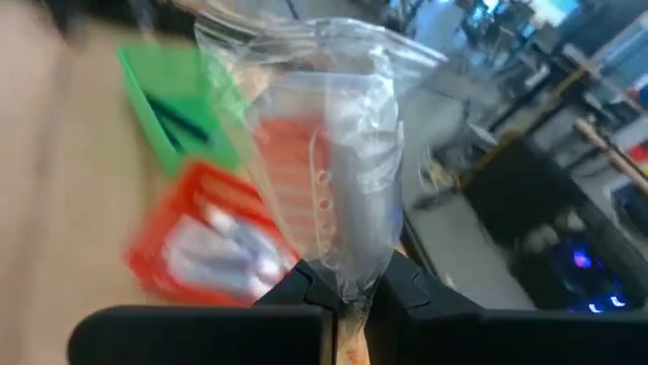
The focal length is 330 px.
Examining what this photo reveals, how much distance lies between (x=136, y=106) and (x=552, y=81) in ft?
11.96

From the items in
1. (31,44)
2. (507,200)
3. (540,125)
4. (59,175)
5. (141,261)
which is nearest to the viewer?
(141,261)

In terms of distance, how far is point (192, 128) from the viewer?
394 millimetres

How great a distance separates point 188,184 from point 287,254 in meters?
0.12

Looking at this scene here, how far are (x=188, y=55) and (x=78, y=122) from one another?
0.459 ft

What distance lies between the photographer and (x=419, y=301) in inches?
2.44

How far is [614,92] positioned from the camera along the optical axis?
2684mm

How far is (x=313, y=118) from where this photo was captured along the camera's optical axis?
0.08 metres

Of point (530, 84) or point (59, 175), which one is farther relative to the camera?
point (530, 84)

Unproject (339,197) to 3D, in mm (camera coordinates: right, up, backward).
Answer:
(4, -3, -82)

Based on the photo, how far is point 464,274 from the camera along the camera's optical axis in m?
1.92

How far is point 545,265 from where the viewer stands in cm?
208.6

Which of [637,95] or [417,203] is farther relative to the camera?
[637,95]

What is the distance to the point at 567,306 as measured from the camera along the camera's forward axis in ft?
6.34

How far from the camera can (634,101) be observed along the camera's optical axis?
2.58 m

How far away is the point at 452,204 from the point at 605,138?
58.48 inches

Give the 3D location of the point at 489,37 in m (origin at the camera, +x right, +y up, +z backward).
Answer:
(1.725, 1.512, -3.357)

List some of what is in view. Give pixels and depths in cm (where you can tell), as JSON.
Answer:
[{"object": "green bin", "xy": [178, 116], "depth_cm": 39.7}, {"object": "clear wrapper", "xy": [329, 173]}]
